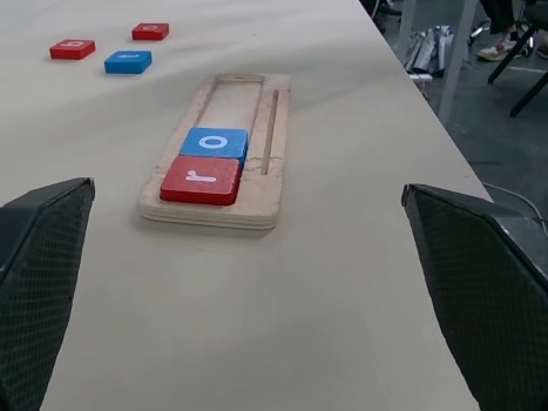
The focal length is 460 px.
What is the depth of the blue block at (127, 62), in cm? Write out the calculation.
True size: about 3.6 cm
Endpoints: (105, 62), (151, 62)
Apparent size = 151 - 105 = 46 px
Depth = focal length * true size / apparent size = 460 * 3.6 / 46 = 36.0 cm
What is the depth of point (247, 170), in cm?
20.6
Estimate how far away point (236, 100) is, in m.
0.284
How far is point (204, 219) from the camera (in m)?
0.183
